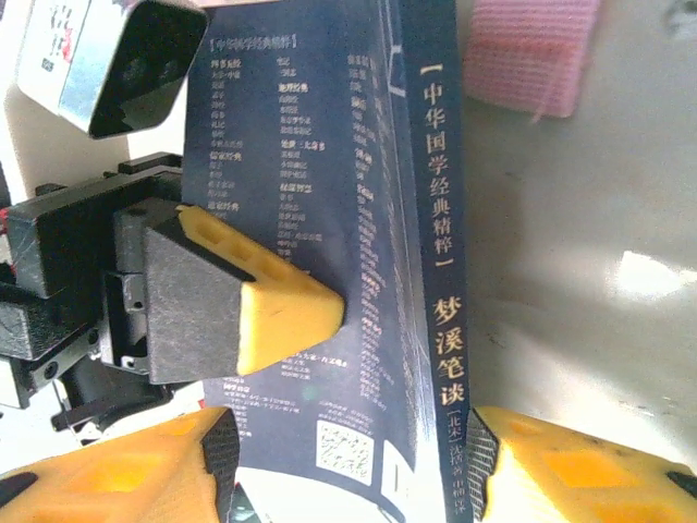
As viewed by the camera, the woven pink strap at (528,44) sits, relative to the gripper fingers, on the right.
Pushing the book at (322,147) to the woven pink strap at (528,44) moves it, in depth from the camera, closer
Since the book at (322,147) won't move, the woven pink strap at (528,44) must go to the left in the image to meet it.
